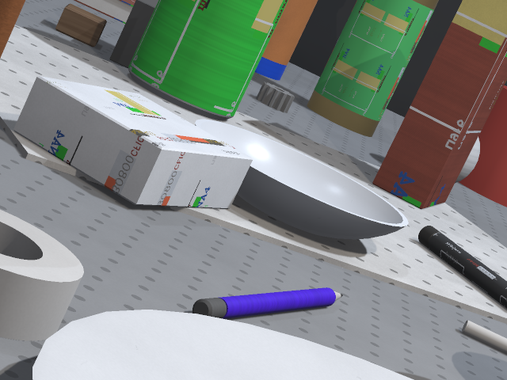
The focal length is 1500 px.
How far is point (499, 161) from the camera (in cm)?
121.2
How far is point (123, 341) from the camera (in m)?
0.410
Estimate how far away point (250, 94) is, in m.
1.160
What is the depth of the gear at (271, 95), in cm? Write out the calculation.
Physical size ~ 2.5 cm
Edge pixels: (260, 90), (290, 104)
Apparent size = sqrt((290 - 260)**2 + (104 - 90)**2) = 33 px
Distance from the camera = focal length * physical size / apparent size = 1500 * 2.5 / 33 = 113.6 cm
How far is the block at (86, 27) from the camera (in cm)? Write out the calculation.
Physical size ~ 2.9 cm
Edge pixels: (61, 16), (101, 34)
Apparent size = sqrt((101 - 61)**2 + (34 - 16)**2) = 44 px
Distance from the camera = focal length * physical size / apparent size = 1500 * 2.9 / 44 = 98.9 cm
